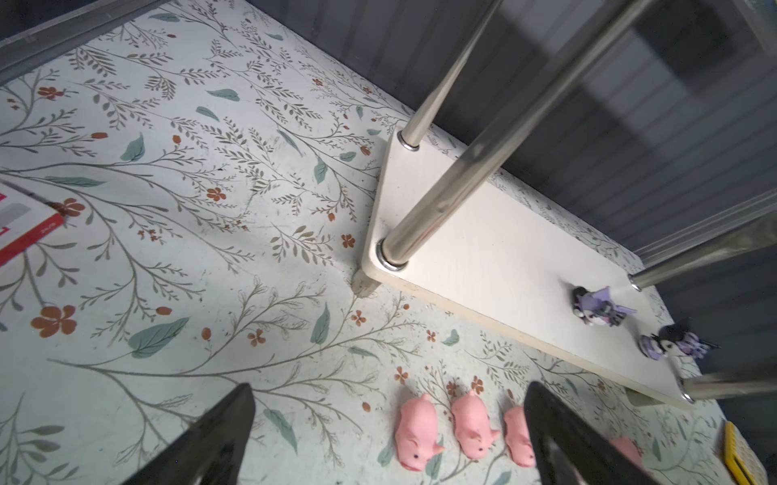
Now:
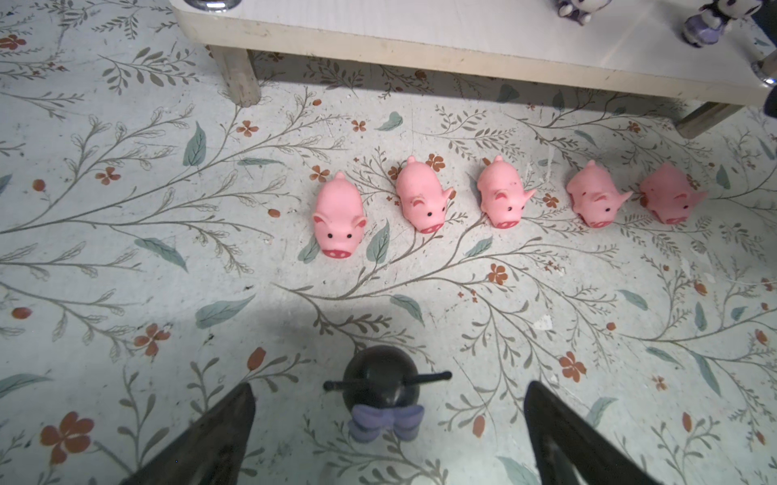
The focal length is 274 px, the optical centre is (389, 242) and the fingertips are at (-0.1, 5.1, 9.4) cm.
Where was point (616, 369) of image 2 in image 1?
out of view
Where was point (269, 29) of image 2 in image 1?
[419, 289]
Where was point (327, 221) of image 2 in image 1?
[418, 444]
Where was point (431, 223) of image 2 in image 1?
[478, 455]
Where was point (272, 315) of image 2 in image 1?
out of view
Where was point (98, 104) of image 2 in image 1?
[263, 267]
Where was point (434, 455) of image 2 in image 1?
out of view
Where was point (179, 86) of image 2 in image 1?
[319, 266]
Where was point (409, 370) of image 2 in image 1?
out of view
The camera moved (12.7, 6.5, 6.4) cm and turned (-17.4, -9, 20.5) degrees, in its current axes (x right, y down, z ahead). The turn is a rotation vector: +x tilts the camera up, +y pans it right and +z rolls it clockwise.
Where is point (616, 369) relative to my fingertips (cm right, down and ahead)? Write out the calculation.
Same point in image 1: out of view, so can't triangulate
Depth ≈ 19.0 cm
Right of the camera ≈ 15.8 cm
Down from the camera ≈ 8.3 cm
Offset = (right, down, depth) - fingertips = (15.8, 8.3, 19.0) - (-0.1, 5.1, 9.4) = (15.9, 3.2, 9.6) cm
Between the fingers? no
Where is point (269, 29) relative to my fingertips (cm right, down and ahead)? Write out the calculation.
Same point in image 1: (419, 289)
Lens distortion: small
Corrected for the turn = (419, 289) rotated by (17.4, 9, -20.5) degrees = (463, 185)
Parallax in x = 463 - 269 = 194 px
Pixels from centre = 463 - 389 = 74 px
Depth = (focal length · move right - pixels from centre · move ahead) / parallax = (274 · 12.7 - 74 · 6.4) / 194 = (3479.8 - 473.6) / 194 = 3006.2 / 194 = 15.5 cm
Right of the camera ≈ -6.8 cm
Down from the camera ≈ -11.3 cm
Offset = (right, down, depth) - fingertips = (-6.8, -11.3, 15.5) - (-0.1, 5.1, 9.4) = (-6.7, -16.4, 6.1) cm
Between the fingers? no
